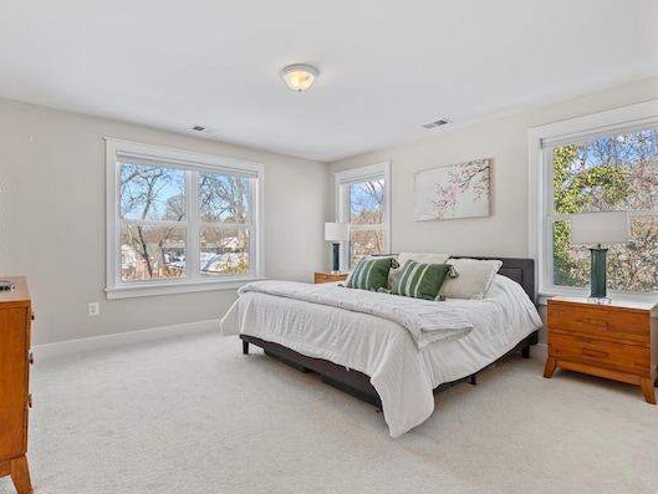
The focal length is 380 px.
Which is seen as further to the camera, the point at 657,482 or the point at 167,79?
the point at 167,79

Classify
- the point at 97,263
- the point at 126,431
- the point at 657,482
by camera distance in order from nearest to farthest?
1. the point at 657,482
2. the point at 126,431
3. the point at 97,263

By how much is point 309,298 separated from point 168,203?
2307mm

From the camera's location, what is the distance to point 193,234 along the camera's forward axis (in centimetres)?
436

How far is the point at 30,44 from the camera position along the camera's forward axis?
7.56 ft

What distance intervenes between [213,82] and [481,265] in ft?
8.83

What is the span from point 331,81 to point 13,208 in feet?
9.66

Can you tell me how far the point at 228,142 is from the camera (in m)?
4.56

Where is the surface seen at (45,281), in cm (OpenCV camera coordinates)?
(-260, 32, 331)

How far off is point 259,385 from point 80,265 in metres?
2.20

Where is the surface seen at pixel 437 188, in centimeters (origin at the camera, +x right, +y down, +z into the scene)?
(120, -66, 436)

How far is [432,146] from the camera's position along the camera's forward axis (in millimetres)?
4455

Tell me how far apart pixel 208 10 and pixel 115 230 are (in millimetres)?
2540

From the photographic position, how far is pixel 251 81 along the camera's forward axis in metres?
2.92

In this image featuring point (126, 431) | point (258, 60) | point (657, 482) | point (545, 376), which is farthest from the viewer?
point (545, 376)

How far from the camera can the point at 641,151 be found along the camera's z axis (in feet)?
10.5

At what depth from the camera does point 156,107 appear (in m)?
3.40

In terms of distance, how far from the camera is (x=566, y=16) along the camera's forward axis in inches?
87.6

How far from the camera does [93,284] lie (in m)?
3.60

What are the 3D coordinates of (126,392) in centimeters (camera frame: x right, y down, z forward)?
(-144, 103, 260)

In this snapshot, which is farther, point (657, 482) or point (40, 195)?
point (40, 195)

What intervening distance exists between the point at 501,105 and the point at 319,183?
274 cm
